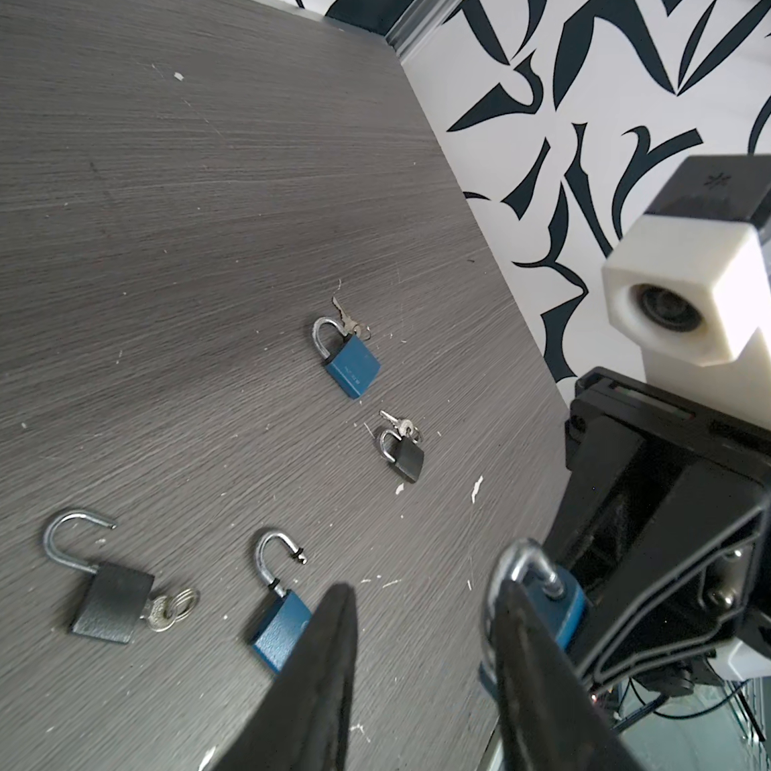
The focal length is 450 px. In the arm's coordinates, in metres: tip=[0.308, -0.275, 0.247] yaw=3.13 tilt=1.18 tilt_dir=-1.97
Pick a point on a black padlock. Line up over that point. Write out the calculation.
Black padlock: pixel (121, 603)
Where the gripper would land: (122, 641)
Gap right in the picture ≈ -0.006 m
Gap up in the picture ≈ 0.016 m
Picture right, in the arm's axes = (cos(yaw), sin(yaw)) = (cos(3.13), sin(3.13)) = (-1.000, 0.012)
Picture up, in the arm's axes = (-sin(yaw), cos(yaw)) = (-0.012, -1.000)
Move = gap right × picture right + gap up × picture up = -0.006 × (-1.000, 0.012) + 0.016 × (-0.012, -1.000) = (0.006, -0.016) m
Target = tip + move = (0.308, -0.275) + (0.006, -0.016) = (0.314, -0.291) m
Length of the move = √(0.006² + (-0.016)²) = 0.017 m
Lined up before moving (within 0.02 m)? 0.017 < 0.02, so yes
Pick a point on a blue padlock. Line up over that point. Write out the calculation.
Blue padlock: pixel (523, 564)
Where the gripper would land: (122, 641)
Gap right in the picture ≈ 0.035 m
Gap up in the picture ≈ 0.011 m
Picture right, in the arm's axes = (cos(yaw), sin(yaw)) = (cos(3.13), sin(3.13)) = (-1.000, 0.012)
Picture up, in the arm's axes = (-sin(yaw), cos(yaw)) = (-0.012, -1.000)
Move = gap right × picture right + gap up × picture up = 0.035 × (-1.000, 0.012) + 0.011 × (-0.012, -1.000) = (-0.035, -0.011) m
Target = tip + move = (0.308, -0.275) + (-0.035, -0.011) = (0.273, -0.286) m
Length of the move = √((-0.035)² + (-0.011)²) = 0.037 m
Lined up before moving (within 0.02 m)? 0.037 ≥ 0.02, so no
